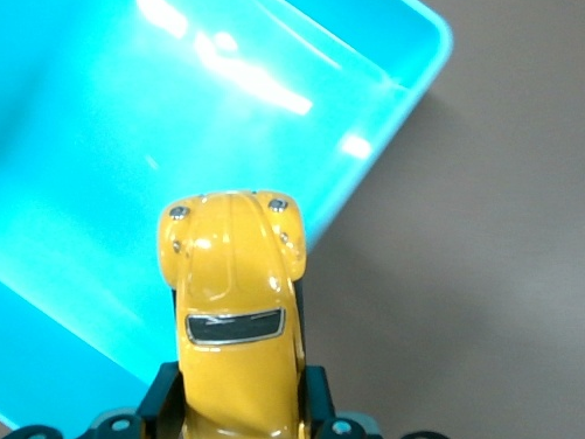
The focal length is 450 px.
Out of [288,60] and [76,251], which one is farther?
[76,251]

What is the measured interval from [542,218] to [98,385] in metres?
0.347

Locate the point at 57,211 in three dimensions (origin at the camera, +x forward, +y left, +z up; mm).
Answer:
(352, 188, 6)

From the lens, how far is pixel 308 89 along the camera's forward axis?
33.1 centimetres

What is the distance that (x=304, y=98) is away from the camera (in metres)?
0.331

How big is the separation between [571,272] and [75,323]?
1.269 feet

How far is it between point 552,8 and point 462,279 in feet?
0.638

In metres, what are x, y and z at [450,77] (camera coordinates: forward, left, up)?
(0.324, -0.110, 0.099)

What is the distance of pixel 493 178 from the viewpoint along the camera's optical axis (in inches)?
13.05

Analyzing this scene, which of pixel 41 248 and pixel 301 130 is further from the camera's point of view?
pixel 41 248

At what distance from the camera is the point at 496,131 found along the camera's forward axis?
0.327 metres

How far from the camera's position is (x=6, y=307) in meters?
0.336

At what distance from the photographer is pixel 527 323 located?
0.344 meters

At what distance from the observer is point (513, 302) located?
343 mm

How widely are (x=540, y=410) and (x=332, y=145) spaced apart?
10.25 inches

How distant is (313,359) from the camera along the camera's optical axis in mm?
356

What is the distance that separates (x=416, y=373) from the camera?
13.90 inches

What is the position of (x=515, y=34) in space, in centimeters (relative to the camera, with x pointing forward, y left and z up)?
(31.8, -15.2, 12.6)

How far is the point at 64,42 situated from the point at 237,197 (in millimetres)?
269
